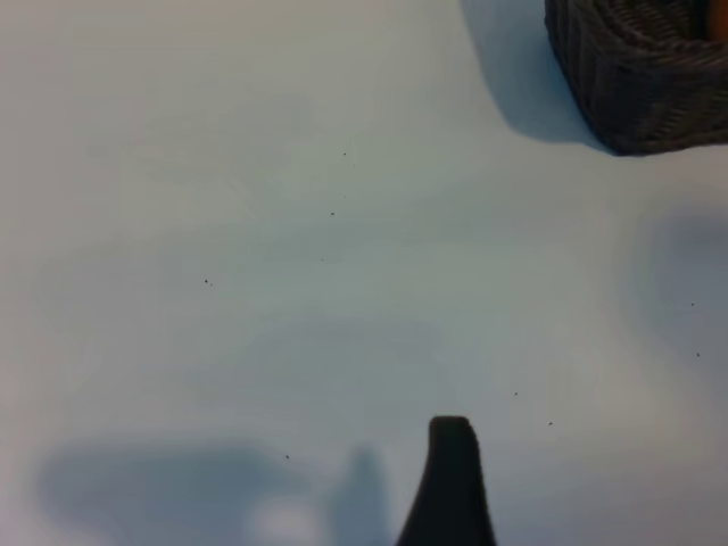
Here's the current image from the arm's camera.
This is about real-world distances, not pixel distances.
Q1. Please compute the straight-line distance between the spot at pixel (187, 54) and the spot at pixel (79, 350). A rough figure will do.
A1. ~180 mm

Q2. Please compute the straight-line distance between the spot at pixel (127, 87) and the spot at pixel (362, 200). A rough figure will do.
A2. ~150 mm

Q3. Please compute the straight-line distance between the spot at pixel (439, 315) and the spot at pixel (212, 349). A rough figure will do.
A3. ~98 mm

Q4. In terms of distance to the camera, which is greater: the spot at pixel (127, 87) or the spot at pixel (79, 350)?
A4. the spot at pixel (127, 87)

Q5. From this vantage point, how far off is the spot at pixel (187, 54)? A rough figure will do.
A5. ~338 mm

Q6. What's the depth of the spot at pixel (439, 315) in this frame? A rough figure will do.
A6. ~256 mm

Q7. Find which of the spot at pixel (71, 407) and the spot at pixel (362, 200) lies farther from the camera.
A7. the spot at pixel (362, 200)

